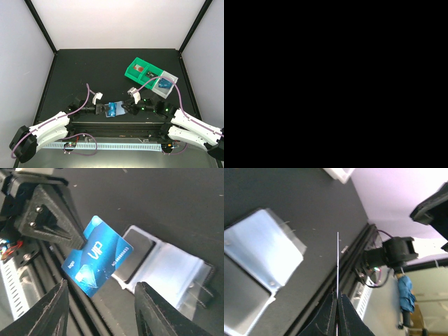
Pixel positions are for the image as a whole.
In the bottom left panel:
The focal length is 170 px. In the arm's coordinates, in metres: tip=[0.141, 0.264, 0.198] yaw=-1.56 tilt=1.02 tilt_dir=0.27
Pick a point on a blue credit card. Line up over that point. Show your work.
Blue credit card: at (97, 255)
Where the gripper would land: (152, 314)
Gap right in the picture: about -0.032 m
Gap up in the picture: about 0.051 m
Picture right, in the arm's axes = (cos(yaw), sin(yaw)) = (cos(-1.56), sin(-1.56)) = (0.011, -1.000)
Picture up, in the arm's axes = (-sin(yaw), cos(yaw)) = (1.000, 0.011)
Move = gap right * picture right + gap up * picture up = -0.032 * (0.011, -1.000) + 0.051 * (1.000, 0.011) = (0.051, 0.033) m
Target = tip + move = (0.141, 0.264) + (0.051, 0.033) = (0.192, 0.297) m
Length of the move = sqrt(0.051^2 + 0.033^2) = 0.061 m
Already lined up (within 0.02 m)? 0.061 >= 0.02, so no
